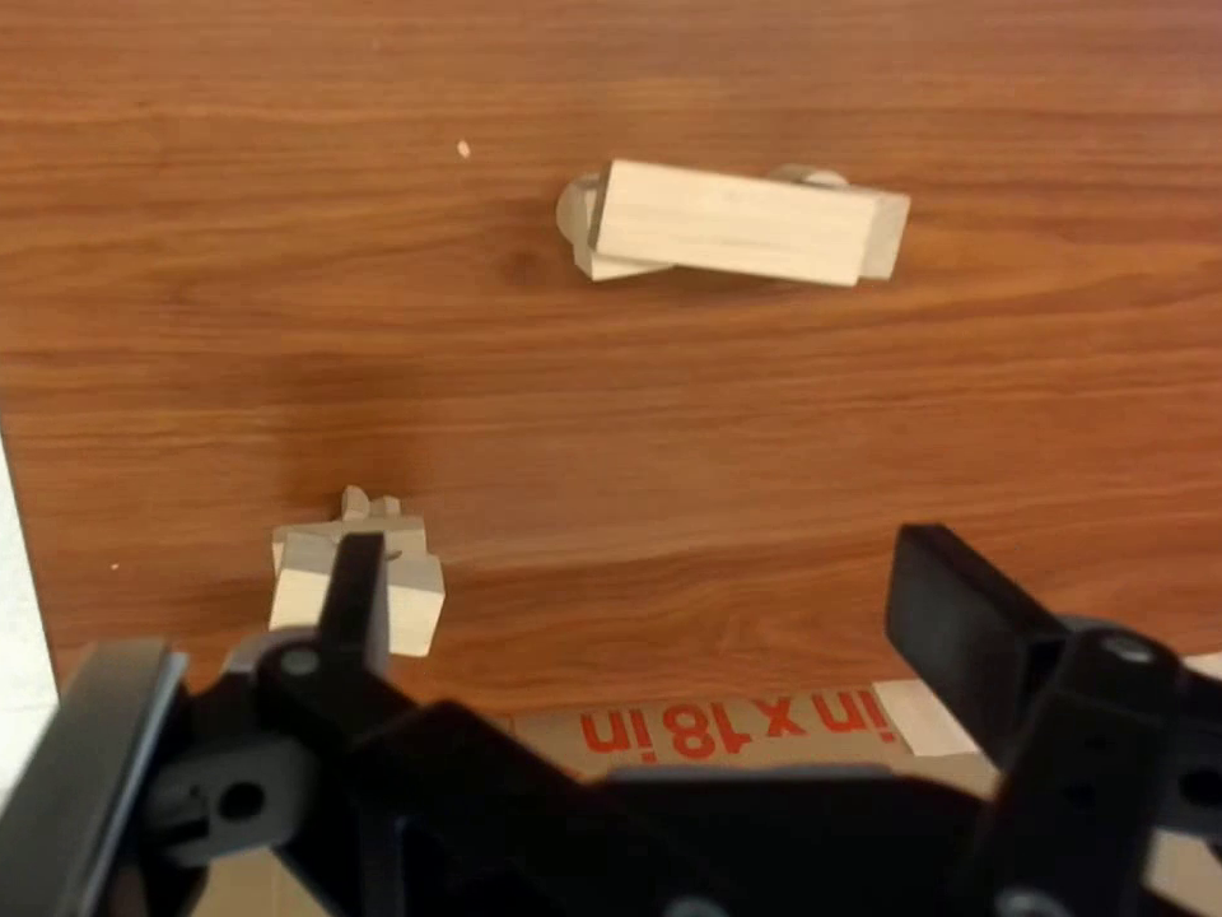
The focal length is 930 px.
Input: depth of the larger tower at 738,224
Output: around 29.5 centimetres
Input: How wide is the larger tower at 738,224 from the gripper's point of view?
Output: around 3.0 centimetres
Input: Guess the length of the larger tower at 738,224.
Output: around 12.3 centimetres
